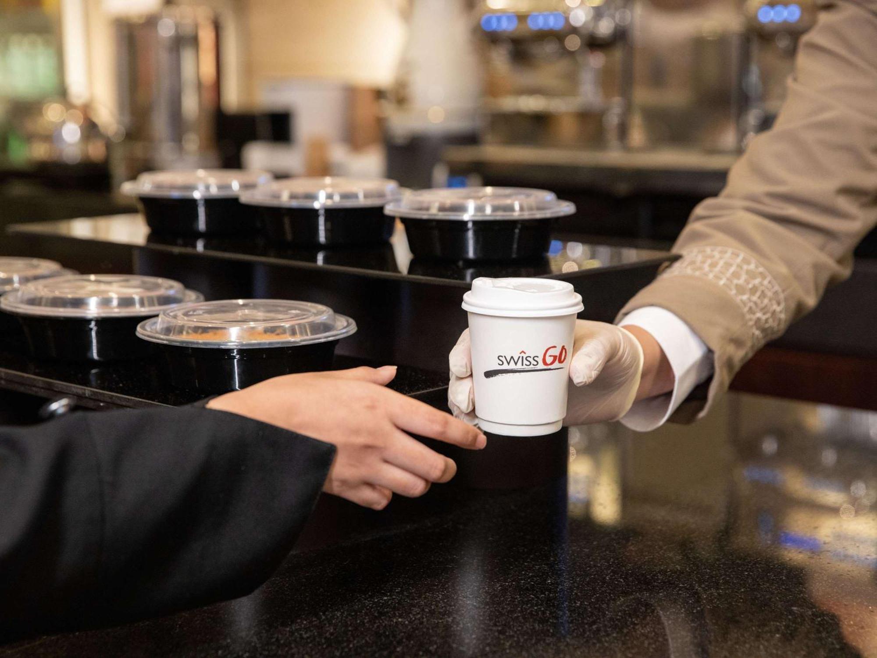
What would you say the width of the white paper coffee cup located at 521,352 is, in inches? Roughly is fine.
3 inches.
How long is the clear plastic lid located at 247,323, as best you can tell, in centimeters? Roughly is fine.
17 centimeters.
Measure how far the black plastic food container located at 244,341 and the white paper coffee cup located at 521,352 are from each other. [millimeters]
240 millimeters.
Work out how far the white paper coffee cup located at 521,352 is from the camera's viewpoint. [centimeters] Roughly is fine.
108 centimeters.
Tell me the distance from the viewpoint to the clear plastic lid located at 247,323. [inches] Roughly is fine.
48 inches.
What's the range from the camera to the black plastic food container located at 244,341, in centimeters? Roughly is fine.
121 centimeters.
